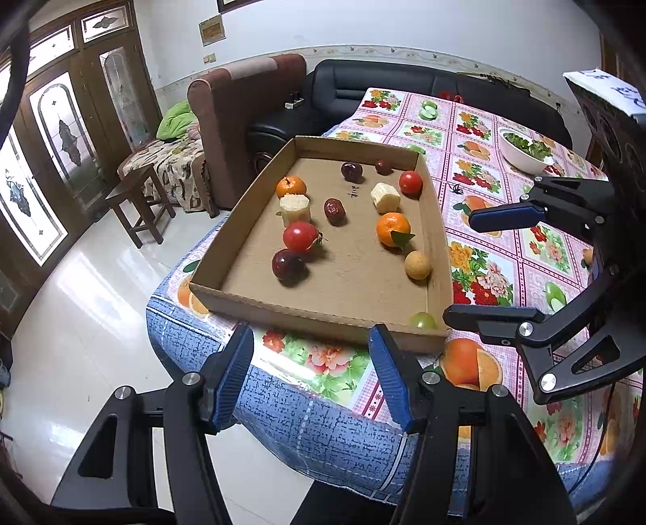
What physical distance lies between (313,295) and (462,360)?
0.141 m

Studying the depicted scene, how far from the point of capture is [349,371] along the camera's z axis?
0.553 ft

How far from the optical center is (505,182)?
327 mm

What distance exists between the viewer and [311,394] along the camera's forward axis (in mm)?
161

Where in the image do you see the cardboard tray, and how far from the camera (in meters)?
(242, 202), 0.255 meters

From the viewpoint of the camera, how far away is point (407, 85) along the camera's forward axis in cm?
114.6

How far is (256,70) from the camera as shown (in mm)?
1107

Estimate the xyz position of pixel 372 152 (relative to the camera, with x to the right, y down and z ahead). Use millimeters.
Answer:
(94, -174, 348)

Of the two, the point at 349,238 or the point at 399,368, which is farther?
the point at 349,238

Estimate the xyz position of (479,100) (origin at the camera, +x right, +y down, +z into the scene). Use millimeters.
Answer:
(992, -969, 968)

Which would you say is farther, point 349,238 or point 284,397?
point 349,238

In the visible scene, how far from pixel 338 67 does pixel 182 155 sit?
4.111ft

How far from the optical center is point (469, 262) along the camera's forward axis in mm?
231

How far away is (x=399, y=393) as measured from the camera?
0.243ft

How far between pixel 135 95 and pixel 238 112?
216.4 cm

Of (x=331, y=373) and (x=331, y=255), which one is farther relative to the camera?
(x=331, y=255)

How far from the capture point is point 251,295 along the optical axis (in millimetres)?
218

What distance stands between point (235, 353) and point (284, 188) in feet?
0.732
